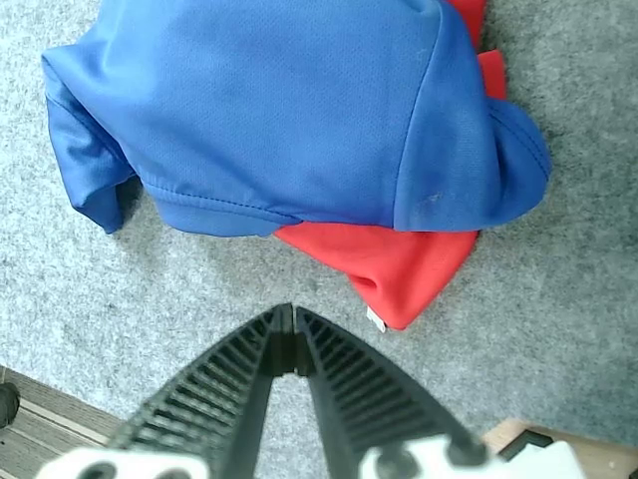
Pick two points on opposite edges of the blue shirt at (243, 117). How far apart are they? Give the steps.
Real span: about 26.9 cm
Endpoints: (49, 117), (529, 117)
Apparent span = 529 - 49 = 480 px
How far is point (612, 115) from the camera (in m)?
0.225
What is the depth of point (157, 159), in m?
0.226
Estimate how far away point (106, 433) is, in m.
1.230
